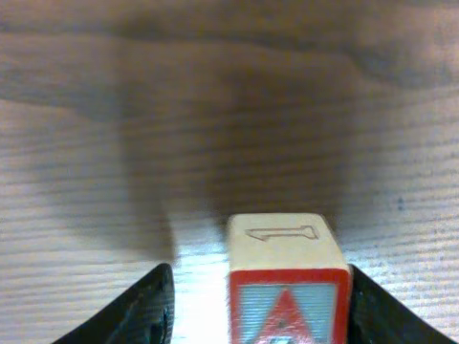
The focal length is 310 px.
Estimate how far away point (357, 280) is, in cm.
8.1
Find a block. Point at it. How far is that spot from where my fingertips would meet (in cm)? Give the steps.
Where the fingertips would meet: pixel (249, 282), depth ≈ 9.5 cm
Block: pixel (290, 270), depth ≈ 7.3 cm
Ahead = object depth − fingertip depth = 7.3 − 9.5 = -2.2 cm
Right of the fingertips ≈ 1.0 cm
Down from the fingertips ≈ -1.1 cm
Total distance = √(ahead² + right² + down²) = √((-2.2)² + 1.0² + (-1.1)²) = 2.7 cm
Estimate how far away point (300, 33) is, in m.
0.085
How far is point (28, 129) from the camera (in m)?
0.090
